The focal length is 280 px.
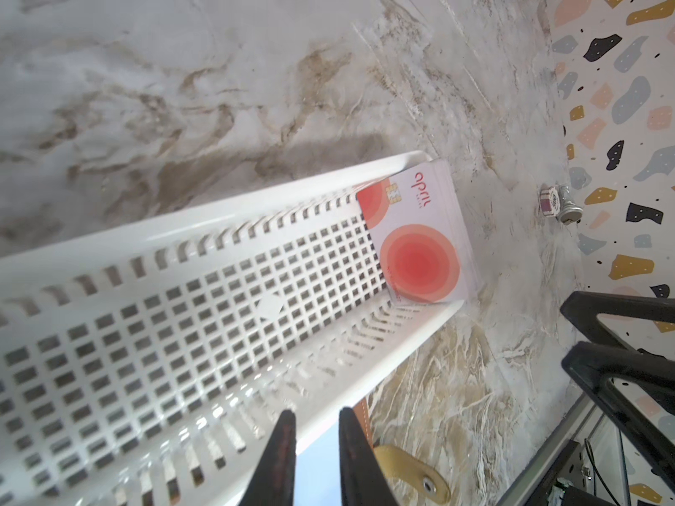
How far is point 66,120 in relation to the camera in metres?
0.12

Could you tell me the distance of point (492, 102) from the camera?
361mm

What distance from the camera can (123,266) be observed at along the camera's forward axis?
121 millimetres

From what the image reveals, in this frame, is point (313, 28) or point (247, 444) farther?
point (313, 28)

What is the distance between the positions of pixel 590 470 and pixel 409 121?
0.51 m

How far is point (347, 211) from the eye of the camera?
0.675 feet

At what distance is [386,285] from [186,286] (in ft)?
0.47

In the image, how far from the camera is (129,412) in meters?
0.12

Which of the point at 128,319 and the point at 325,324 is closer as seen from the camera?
the point at 128,319

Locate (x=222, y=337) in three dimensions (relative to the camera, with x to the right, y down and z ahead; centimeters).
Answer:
(-6.0, 4.1, 14.3)

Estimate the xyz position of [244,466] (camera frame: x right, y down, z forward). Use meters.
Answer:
(-0.039, 0.082, 0.111)

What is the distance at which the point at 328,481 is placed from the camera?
0.17 meters

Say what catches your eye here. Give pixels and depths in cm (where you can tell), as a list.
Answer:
- credit cards [416,245]: 19.8 cm
- white basket [180,211]

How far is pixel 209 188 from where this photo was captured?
5.96 inches

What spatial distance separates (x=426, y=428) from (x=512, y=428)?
0.15 metres

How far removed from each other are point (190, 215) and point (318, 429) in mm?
104

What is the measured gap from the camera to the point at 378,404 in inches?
8.21

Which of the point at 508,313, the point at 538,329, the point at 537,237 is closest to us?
the point at 508,313
